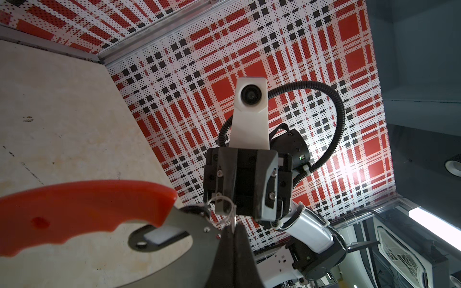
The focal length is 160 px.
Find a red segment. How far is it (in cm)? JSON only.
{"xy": [348, 24], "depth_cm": 59.8}
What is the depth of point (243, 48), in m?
0.600
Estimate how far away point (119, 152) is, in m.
0.451
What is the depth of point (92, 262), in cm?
29.0
